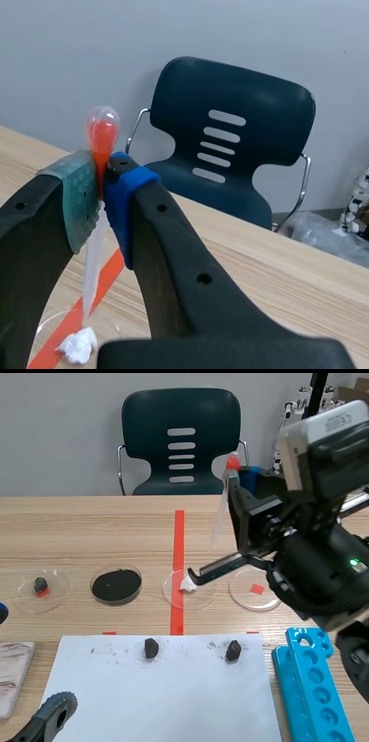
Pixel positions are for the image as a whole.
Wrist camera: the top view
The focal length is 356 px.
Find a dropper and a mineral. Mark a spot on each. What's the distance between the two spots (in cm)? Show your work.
Dropper: pixel (94, 259), depth ~ 14.8 cm
Mineral: pixel (77, 344), depth ~ 30.9 cm
Offset across the image ~ 12.6 cm
Depth offset = 30.9 - 14.8 = 16.1 cm
Distance = sqrt(offset across the image**2 + depth offset**2) = sqrt(12.6**2 + 16.1**2) = 20.4 cm
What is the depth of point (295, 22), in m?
1.178
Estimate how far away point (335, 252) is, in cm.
150.2
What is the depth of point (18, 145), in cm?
61.5
